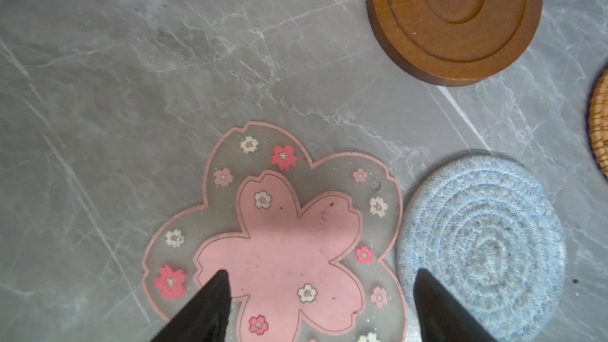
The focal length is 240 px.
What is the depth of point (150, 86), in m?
0.144
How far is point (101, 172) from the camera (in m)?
0.141
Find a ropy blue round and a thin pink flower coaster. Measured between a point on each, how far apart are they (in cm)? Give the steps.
Ropy blue round: pixel (481, 252), depth ~ 14.5 cm
Thin pink flower coaster: pixel (285, 244), depth ~ 14.4 cm
Difference in the image plane ~ 11.8 cm
Depth difference = 14.5 - 14.4 = 0.1 cm
Distance = sqrt(difference in the image plane**2 + depth difference**2) = sqrt(11.8**2 + 0.1**2) = 11.8 cm
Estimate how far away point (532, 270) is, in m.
0.146
